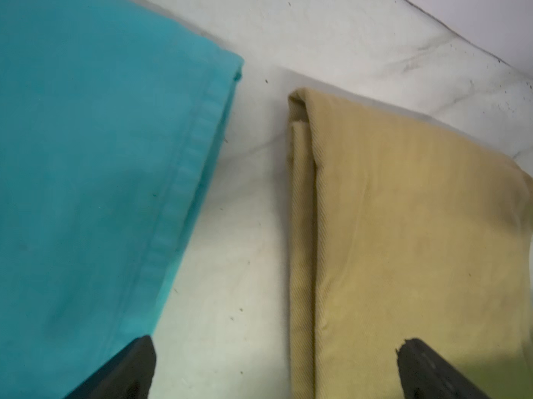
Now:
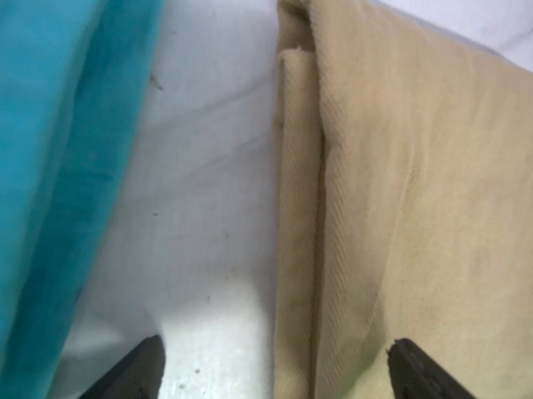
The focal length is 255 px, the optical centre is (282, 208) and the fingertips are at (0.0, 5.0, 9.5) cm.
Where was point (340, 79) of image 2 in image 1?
[321, 135]
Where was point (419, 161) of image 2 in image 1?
[371, 178]
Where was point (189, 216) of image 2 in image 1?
[239, 211]
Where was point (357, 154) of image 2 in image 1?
[334, 175]
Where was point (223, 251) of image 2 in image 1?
[257, 233]
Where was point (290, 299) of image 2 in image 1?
[299, 261]
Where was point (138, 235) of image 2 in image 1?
[212, 220]
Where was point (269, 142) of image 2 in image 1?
[284, 170]
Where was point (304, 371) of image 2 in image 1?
[309, 305]
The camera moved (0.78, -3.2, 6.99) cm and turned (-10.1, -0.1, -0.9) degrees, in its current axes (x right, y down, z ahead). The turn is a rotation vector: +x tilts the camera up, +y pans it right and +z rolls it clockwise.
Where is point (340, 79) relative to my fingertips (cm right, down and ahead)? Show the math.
Same point in image 1: (321, 135)
Lens distortion: small
Corrected for the turn = (321, 135) rotated by (10.1, 0.1, 0.9) degrees = (326, 84)
Parallax in x = 326 - 340 = -14 px
Pixels from centre = 326 - 282 = 44 px
Depth = (focal length * move right - pixels from centre * move ahead) / parallax = (255 * 0.78 - 44 * 6.99) / (-14) = (198.9 - 307.56) / (-14) = -108.66 / (-14) = 7.8 cm
Right of the camera ~ 1.8 cm
Down from the camera ~ -3.7 cm
From the fingertips = (right, down, depth) - fingertips = (1.8, -3.7, 7.8) - (0.0, 5.0, 9.5) = (1.8, -8.7, -1.7) cm
Between the fingers? no
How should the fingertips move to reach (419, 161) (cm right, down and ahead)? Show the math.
Same point in image 1: (371, 178)
Lens distortion: small
Corrected for the turn = (371, 178) rotated by (10.1, 0.1, 0.9) degrees = (376, 132)
Parallax in x = 376 - 419 = -43 px
Pixels from centre = 376 - 282 = 94 px
Depth = (focal length * move right - pixels from centre * move ahead) / parallax = (255 * 0.78 - 94 * 6.99) / (-43) = (198.9 - 657.06) / (-43) = -458.16 / (-43) = 10.7 cm
Right of the camera = (x - centre x) * depth / focal length = (419 - 282) * 10.7 / 255 = 5.7 cm
Down from the camera = (y - centre y) * depth / focal length = (161 - 208) * 10.7 / 255 = -2.0 cm
From the fingertips = (right, down, depth) - fingertips = (5.7, -2.0, 10.7) - (0.0, 5.0, 9.5) = (5.7, -7.0, 1.2) cm
Between the fingers? no
